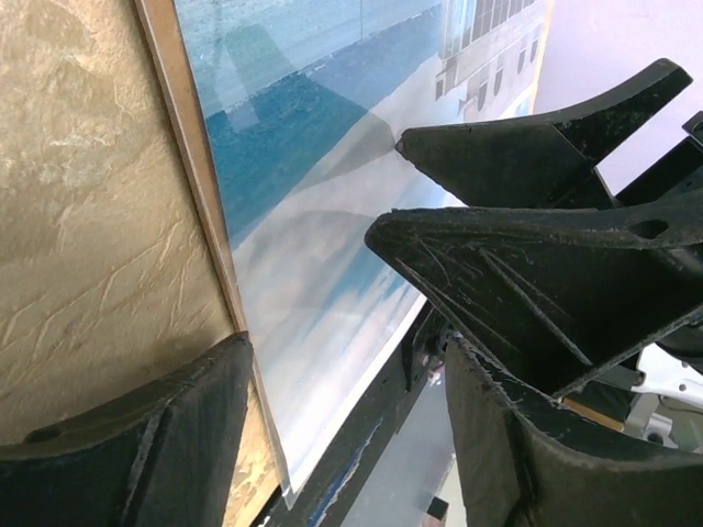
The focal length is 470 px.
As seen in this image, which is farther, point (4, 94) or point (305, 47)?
point (305, 47)

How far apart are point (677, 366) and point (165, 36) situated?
39.2 cm

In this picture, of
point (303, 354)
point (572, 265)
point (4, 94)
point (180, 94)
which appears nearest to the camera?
point (4, 94)

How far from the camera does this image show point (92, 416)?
85mm

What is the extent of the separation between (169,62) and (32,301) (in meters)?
0.059

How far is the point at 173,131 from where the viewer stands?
0.117 m

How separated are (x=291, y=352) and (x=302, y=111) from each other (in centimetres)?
9.7

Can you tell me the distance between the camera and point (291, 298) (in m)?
0.185

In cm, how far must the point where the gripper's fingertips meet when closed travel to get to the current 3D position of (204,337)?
4.5

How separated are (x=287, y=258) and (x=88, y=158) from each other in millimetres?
82

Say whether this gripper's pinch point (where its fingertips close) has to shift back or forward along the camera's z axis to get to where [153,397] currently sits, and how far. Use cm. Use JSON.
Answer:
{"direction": "back", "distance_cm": 5.5}

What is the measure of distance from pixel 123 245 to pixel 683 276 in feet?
0.481

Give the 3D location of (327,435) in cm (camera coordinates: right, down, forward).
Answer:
(-1.3, 9.5, 26.0)

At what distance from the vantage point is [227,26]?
0.118 metres

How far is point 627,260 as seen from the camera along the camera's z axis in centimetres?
13.2

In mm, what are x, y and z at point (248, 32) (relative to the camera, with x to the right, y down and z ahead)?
(-27, -60, 124)

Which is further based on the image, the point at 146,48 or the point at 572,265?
the point at 572,265

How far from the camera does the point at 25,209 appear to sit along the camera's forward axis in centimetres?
9.3

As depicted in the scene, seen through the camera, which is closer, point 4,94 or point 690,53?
point 4,94

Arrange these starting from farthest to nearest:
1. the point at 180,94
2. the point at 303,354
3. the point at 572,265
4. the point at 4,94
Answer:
the point at 303,354, the point at 572,265, the point at 180,94, the point at 4,94

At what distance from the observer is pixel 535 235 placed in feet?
0.438

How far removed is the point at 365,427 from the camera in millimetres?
320

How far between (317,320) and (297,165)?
7.7 centimetres

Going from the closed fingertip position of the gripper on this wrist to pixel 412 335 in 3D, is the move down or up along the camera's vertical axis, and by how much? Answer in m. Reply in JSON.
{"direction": "down", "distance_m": 0.028}

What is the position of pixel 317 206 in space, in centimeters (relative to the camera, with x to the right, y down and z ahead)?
(-1.3, -2.2, 18.1)

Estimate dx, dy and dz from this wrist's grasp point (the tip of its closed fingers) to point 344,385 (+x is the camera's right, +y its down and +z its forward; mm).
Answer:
(-3, 42, 113)

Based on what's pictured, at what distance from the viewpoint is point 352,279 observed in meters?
0.227
